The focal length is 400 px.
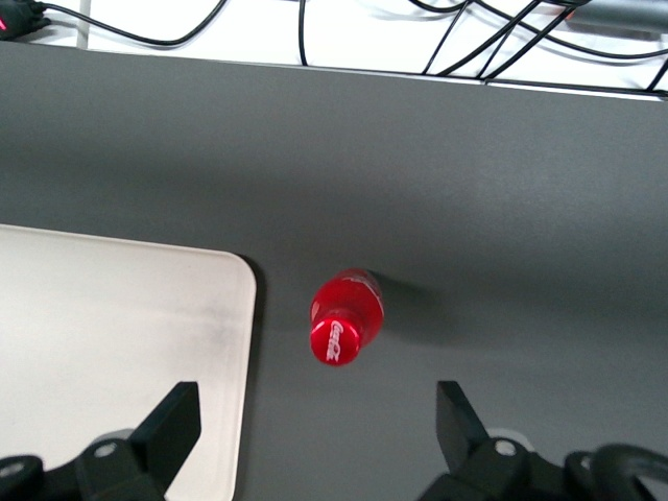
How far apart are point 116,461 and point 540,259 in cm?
37.3

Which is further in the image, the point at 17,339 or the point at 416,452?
the point at 17,339

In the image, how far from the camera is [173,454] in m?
0.119

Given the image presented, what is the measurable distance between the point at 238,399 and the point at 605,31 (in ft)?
1.622

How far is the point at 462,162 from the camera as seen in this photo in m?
0.378

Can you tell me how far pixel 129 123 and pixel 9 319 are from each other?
239mm

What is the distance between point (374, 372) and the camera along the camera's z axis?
0.388 metres

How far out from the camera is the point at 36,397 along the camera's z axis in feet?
1.351

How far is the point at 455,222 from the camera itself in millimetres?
380

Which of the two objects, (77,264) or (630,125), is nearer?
(630,125)

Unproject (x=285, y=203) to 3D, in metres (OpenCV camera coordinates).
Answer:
(-0.052, -0.047, 0.391)

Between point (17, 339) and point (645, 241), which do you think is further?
point (17, 339)

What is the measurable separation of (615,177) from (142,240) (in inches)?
18.01

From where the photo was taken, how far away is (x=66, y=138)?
404mm

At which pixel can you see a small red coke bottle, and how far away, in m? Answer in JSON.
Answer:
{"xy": [344, 318], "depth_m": 0.210}

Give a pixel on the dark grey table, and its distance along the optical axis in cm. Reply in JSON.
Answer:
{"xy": [501, 209], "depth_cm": 37.6}

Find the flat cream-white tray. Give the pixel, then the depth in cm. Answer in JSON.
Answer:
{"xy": [105, 314], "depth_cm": 40.5}

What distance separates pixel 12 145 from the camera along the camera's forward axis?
0.408m

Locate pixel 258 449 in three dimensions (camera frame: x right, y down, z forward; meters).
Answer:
(-0.080, 0.197, 0.398)

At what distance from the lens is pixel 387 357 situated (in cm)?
38.7
